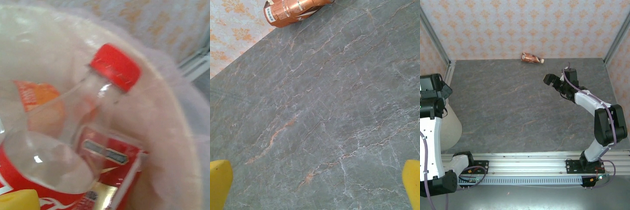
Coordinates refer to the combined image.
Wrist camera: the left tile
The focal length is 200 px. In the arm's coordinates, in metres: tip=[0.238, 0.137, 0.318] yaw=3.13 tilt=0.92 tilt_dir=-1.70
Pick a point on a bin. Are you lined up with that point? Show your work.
Bin: pixel (178, 151)
Where the gripper would land if lowered vertically: (121, 204)
Error right in the picture: about 0.032 m
Error up in the picture: about 0.029 m
Picture right, in the arm's axes = (cos(yaw), sin(yaw)) = (cos(3.13), sin(3.13)) = (-1.000, 0.012)
Picture up, in the arm's axes = (-sin(yaw), cos(yaw)) = (-0.012, -1.000)
Move = error right * picture right + error up * picture up = 0.032 * (-1.000, 0.012) + 0.029 * (-0.012, -1.000) = (-0.032, -0.029) m
Goal = tip + move = (0.238, 0.137) + (-0.032, -0.029) = (0.206, 0.108) m
Distance to move = sqrt((-0.032)^2 + (-0.029)^2) = 0.043 m
Lined up (within 0.02 m)? 0.043 >= 0.02, so no
